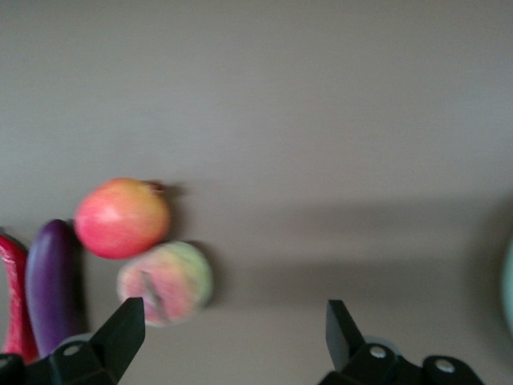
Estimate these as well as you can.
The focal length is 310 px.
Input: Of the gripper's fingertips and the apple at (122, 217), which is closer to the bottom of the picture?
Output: The gripper's fingertips
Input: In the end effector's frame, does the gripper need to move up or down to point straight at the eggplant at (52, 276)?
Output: down
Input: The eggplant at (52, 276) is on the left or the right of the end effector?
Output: left
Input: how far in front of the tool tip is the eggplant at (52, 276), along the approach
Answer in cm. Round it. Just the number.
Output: 15
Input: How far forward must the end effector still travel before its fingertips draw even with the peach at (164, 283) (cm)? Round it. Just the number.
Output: 11
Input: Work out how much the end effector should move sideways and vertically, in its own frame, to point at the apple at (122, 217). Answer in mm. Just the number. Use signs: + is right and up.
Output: -104, 28
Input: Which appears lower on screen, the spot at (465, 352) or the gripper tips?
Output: The spot at (465, 352)
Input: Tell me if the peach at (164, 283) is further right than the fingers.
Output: No
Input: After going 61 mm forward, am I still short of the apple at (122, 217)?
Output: Yes
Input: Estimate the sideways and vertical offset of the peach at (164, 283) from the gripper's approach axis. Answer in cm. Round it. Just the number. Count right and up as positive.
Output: -7, -3
